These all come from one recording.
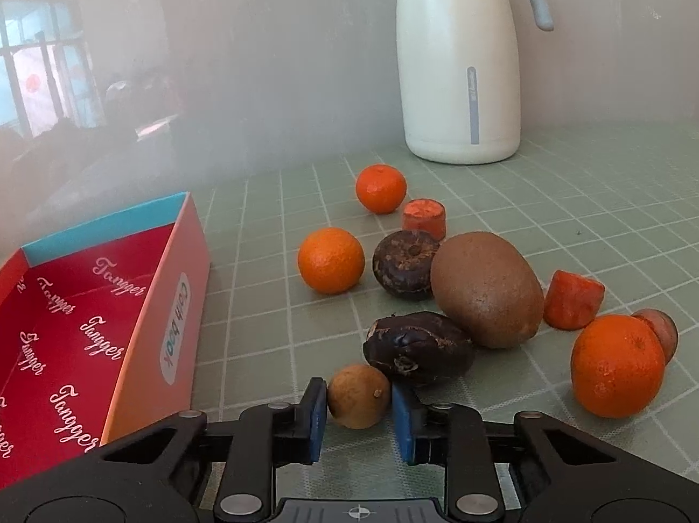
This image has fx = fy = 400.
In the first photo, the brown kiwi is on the right.
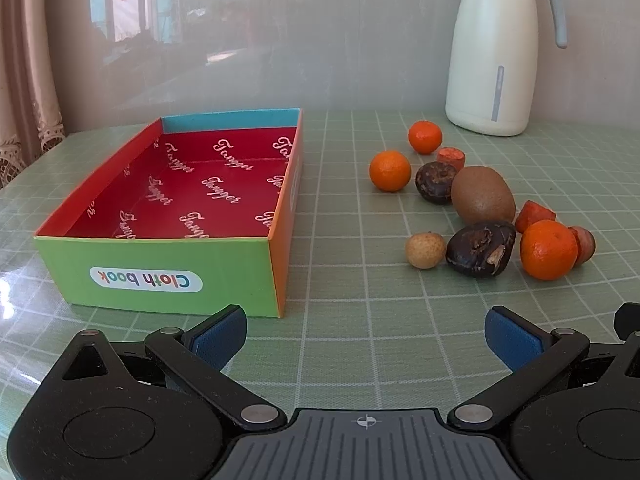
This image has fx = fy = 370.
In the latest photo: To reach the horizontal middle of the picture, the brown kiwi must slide left.
